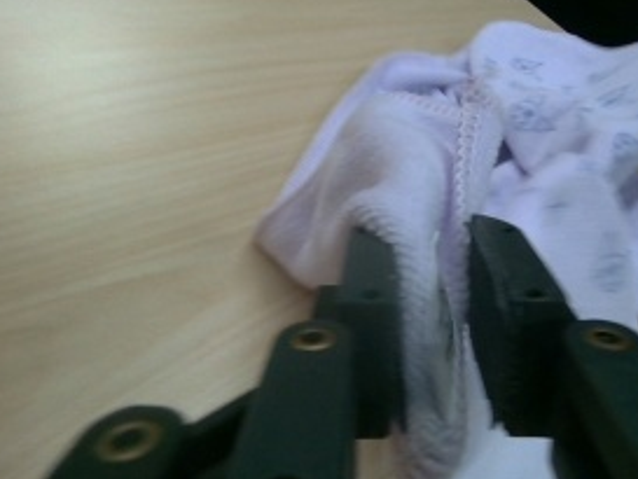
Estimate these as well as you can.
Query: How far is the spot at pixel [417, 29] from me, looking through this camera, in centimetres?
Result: 42.3
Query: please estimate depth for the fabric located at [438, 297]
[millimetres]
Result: 100
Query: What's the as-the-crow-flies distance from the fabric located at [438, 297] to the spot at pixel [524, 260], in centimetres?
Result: 2.0
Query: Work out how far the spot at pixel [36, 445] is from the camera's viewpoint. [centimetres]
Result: 16.8
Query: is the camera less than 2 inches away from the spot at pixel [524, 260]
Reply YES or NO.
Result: NO.
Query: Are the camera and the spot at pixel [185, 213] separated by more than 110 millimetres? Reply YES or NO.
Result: YES.
